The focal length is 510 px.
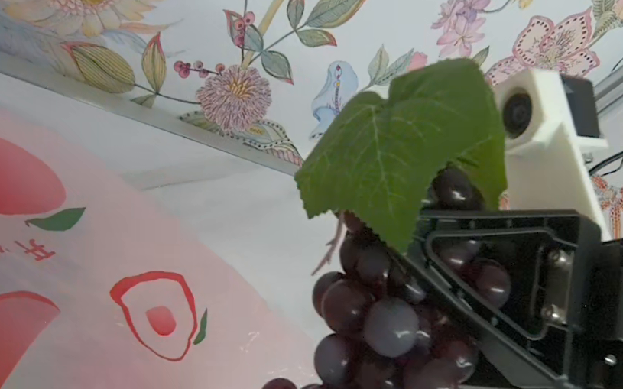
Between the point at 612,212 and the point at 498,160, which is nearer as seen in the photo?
the point at 498,160

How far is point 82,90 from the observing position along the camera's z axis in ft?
1.797

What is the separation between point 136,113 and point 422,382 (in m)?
0.488

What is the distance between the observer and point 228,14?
1.856 ft

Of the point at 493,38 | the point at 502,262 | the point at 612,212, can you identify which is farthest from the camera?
the point at 612,212

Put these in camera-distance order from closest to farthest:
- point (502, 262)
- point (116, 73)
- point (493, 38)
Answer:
1. point (502, 262)
2. point (116, 73)
3. point (493, 38)

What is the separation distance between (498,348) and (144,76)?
50.1 cm

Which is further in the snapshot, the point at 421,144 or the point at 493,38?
the point at 493,38

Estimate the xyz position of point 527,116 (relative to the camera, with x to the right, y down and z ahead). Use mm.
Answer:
(101, -33, 237)

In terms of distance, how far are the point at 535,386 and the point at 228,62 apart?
50.2 centimetres

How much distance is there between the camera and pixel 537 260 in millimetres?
188

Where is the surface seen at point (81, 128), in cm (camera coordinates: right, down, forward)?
(-20.3, -5.2, 50.3)

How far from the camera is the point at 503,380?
0.638ft

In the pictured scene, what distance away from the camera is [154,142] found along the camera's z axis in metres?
0.555

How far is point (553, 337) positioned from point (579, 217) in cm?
4.5

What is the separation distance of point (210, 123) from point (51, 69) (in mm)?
173

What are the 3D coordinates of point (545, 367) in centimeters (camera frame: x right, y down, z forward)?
(8.5, 5.8, 17.2)

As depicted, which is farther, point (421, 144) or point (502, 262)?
point (502, 262)

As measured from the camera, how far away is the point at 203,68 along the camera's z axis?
60.4 cm

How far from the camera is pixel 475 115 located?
6.50 inches

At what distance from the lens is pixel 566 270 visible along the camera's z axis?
0.183m

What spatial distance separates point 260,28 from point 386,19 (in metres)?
0.146

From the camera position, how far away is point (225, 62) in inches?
23.85
